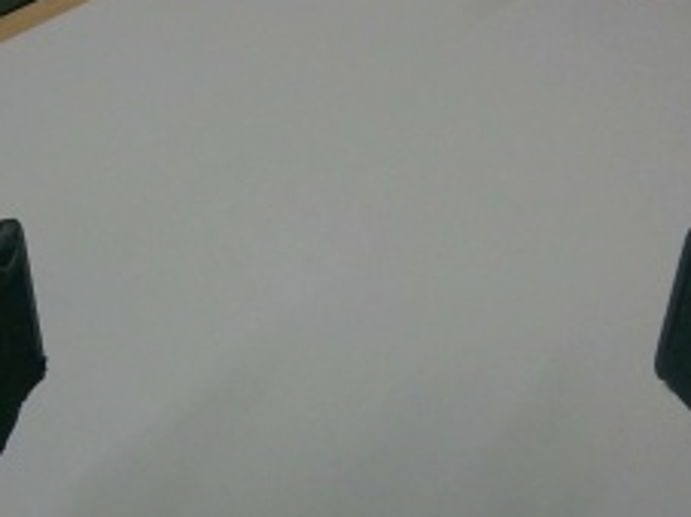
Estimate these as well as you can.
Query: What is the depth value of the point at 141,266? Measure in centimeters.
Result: The camera is 22.2cm from the point at 141,266.
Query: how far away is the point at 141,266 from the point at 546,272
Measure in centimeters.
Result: About 13.1cm.
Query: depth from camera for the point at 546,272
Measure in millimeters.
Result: Close to 202mm.
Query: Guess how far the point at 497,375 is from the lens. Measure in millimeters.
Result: Around 176mm.
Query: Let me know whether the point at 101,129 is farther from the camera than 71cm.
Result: no
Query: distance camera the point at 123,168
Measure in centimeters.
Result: Estimated at 26.9cm.
